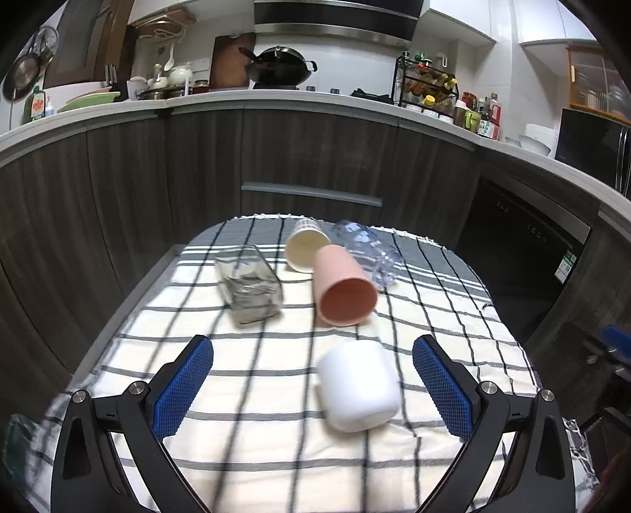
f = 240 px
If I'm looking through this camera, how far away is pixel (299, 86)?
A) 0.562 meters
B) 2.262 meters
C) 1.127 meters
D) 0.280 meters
C)

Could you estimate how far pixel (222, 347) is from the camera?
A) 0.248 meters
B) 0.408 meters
A)

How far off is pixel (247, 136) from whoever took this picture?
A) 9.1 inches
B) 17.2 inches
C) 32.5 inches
C)

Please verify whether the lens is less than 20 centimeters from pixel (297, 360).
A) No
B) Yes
A)

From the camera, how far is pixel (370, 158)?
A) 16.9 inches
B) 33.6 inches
B)

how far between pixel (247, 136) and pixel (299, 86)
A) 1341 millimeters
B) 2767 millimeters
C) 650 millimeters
C)

